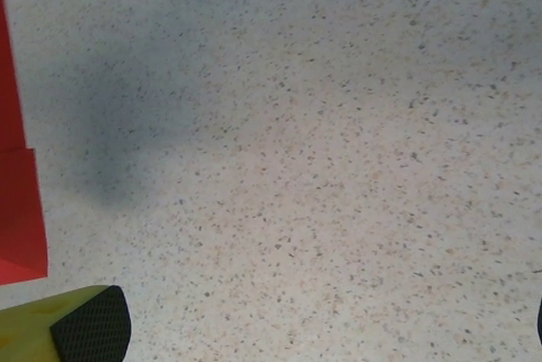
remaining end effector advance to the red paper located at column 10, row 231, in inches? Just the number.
5.9
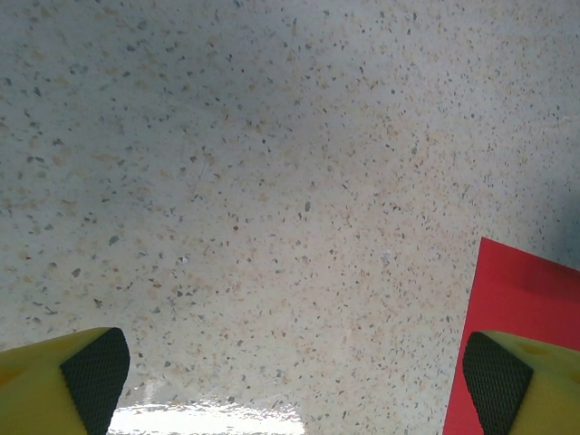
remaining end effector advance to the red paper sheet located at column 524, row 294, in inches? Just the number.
6.3
